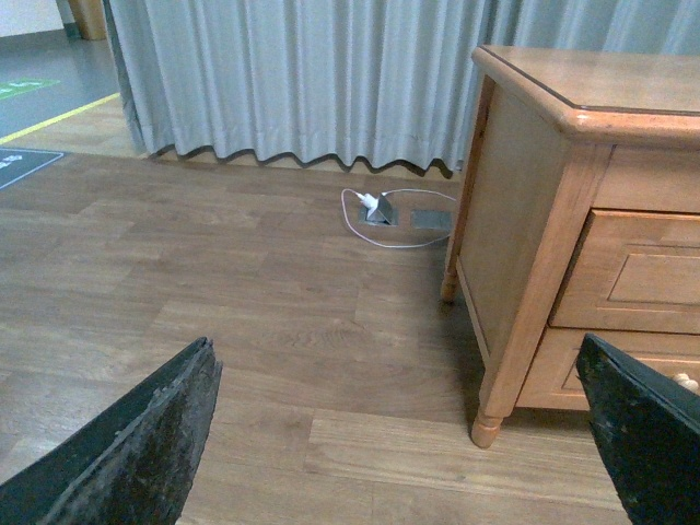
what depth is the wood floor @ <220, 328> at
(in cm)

Depth: 90.2 cm.

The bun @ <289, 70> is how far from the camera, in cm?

This image doesn't seem to have a bun in it.

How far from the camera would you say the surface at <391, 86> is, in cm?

About 145.2 cm.

